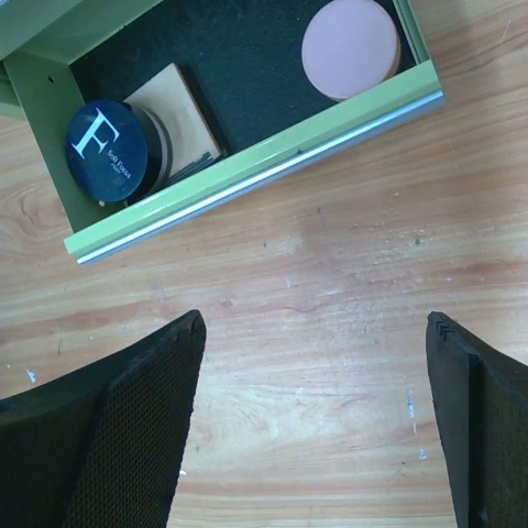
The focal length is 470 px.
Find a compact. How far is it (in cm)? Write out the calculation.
Location: (107, 150)
Endpoints: (66, 151), (168, 151)
Apparent span = 168 − 66 = 102 px
Physical span ≈ 6.7 cm
Depth = focal length × physical span ÷ apparent span = 470 × 6.7 ÷ 102 = 30.9 cm
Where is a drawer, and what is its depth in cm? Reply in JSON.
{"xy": [248, 176], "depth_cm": 25.3}
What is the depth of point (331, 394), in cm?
31.5
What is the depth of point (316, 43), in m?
0.26
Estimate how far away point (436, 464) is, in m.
0.29
